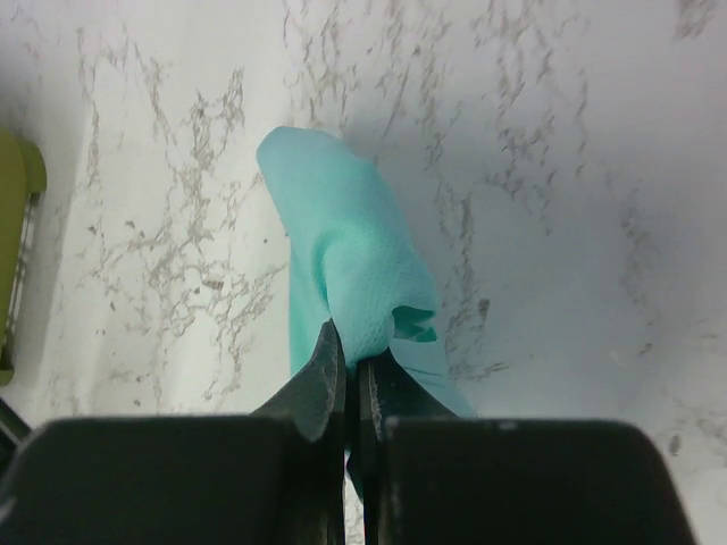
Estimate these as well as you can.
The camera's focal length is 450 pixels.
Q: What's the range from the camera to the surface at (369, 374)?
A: 0.099 m.
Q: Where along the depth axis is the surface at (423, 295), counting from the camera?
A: 0.125 m.
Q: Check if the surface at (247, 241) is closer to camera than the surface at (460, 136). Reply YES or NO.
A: NO.
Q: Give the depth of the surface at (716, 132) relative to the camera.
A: 0.233 m.
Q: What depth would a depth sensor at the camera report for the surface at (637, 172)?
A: 0.249 m.
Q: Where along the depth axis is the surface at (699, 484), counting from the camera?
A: 0.242 m.
